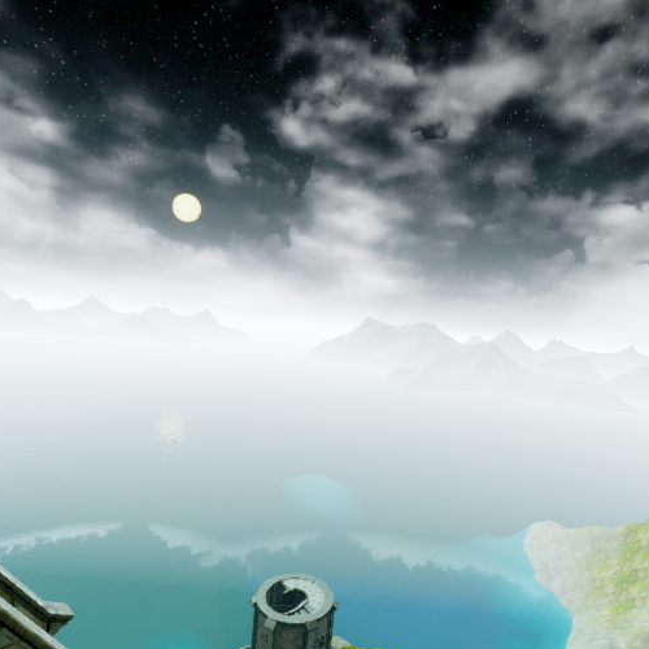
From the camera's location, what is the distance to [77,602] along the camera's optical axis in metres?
69.8

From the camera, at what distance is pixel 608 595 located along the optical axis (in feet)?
185

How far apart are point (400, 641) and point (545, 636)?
21.4 m

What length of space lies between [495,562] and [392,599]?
68.1 feet

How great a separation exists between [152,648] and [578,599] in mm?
61143

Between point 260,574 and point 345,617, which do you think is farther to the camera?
point 260,574

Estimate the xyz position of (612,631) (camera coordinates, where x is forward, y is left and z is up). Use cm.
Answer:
(4869, -3660, -3918)

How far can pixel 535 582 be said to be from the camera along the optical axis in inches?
2571

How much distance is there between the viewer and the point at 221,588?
248ft

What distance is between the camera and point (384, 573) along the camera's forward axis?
2997 inches

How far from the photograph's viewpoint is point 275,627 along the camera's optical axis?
33.2m

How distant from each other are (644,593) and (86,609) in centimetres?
8431

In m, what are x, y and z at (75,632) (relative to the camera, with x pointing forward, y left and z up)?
(57.25, 33.99, -42.91)

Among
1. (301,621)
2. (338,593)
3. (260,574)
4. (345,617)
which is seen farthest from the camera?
(260,574)

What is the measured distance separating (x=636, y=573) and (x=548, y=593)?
13.4 m

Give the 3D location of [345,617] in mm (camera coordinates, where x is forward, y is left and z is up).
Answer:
(65346, -3764, -48198)

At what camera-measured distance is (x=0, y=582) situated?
500 inches

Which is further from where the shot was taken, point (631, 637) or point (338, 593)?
point (338, 593)

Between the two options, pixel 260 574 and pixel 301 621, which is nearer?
pixel 301 621

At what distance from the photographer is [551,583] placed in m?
64.3

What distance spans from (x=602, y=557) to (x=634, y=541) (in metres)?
5.37

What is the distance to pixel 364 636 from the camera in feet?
202

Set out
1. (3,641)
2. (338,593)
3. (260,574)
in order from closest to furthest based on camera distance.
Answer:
(3,641), (338,593), (260,574)
